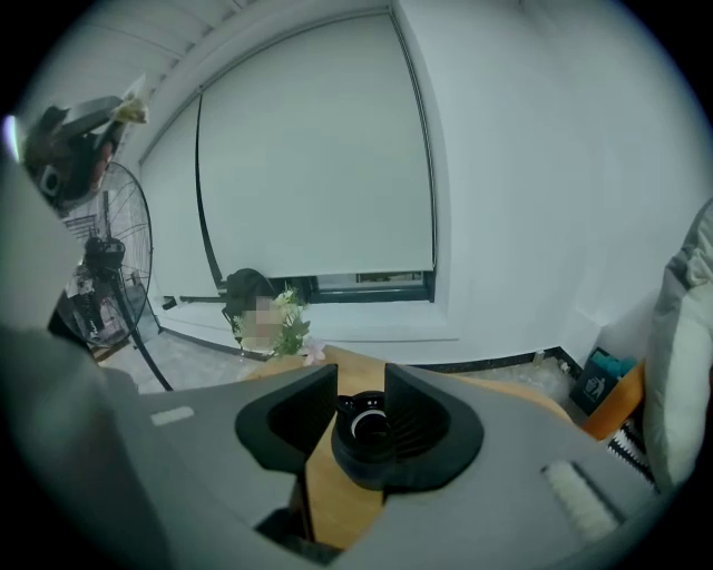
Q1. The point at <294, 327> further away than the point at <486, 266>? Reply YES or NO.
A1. NO

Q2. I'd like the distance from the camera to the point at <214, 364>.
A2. 51.9 inches

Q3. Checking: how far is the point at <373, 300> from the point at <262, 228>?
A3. 35.6 inches

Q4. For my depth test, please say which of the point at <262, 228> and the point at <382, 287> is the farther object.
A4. the point at <382, 287>

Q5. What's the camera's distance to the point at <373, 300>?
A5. 45.6 inches

